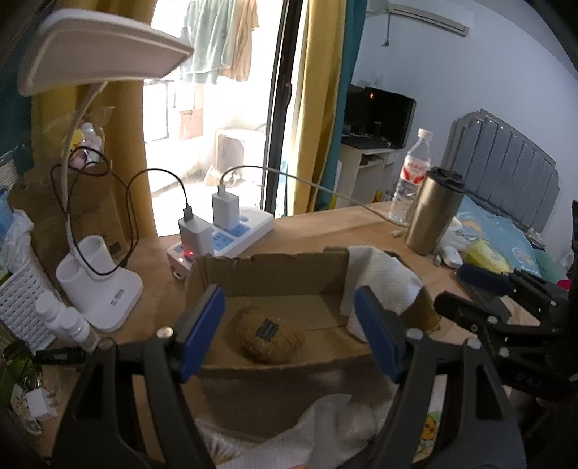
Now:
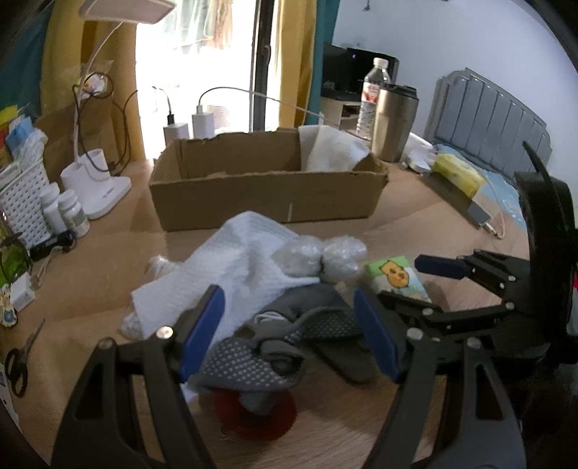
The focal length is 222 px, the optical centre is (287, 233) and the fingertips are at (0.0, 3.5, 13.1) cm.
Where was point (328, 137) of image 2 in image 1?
[382, 269]
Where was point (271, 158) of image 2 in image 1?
[311, 280]
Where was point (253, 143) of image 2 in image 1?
[293, 265]
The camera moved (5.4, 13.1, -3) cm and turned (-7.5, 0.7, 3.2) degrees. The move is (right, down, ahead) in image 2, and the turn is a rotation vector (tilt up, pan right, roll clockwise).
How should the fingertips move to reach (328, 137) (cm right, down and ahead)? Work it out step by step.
Same point in image 1: (382, 269)
Lens distortion: too large to triangulate
Depth ≈ 27.2 cm
Right of the camera ≈ 5.5 cm
Down from the camera ≈ -12.6 cm
From the fingertips = (right, down, depth) - fingertips = (5.5, -12.6, 27.2) - (0.0, 3.5, 13.1) = (5.5, -16.1, 14.1) cm
Between the fingers? no
